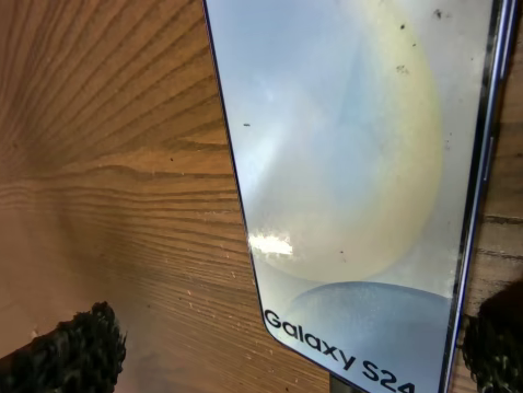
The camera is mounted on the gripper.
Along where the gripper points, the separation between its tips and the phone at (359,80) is 1 centimeter.
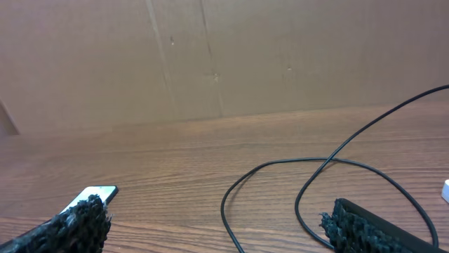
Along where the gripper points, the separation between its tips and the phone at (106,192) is 26 centimeters.
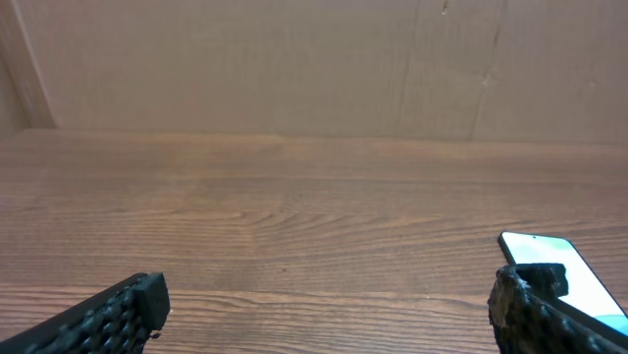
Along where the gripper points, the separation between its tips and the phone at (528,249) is 21 centimeters.
